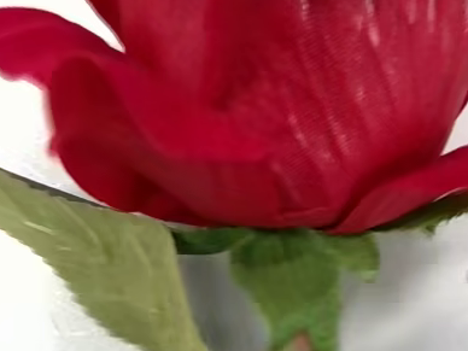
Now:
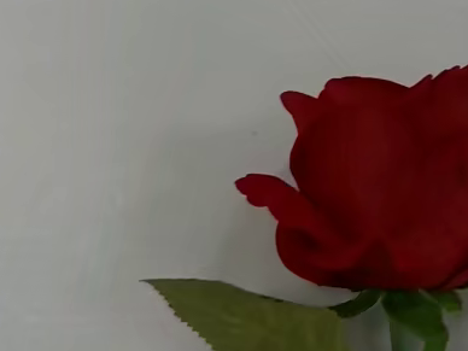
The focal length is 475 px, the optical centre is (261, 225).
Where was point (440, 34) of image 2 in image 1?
out of view
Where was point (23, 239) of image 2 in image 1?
out of view
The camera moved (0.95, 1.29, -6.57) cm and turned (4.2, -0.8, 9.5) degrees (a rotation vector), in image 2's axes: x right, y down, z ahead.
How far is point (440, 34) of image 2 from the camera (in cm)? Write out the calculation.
In image 1: out of view, so can't triangulate
Depth by eye ≈ 18.5 cm
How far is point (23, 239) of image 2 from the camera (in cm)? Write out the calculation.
In image 1: out of view, so can't triangulate
Depth by eye ≈ 17.4 cm
